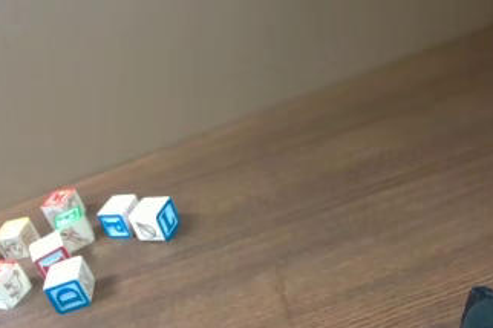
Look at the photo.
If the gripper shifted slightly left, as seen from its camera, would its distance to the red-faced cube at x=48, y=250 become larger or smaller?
Smaller
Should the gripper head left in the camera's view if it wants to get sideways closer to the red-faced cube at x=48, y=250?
Yes
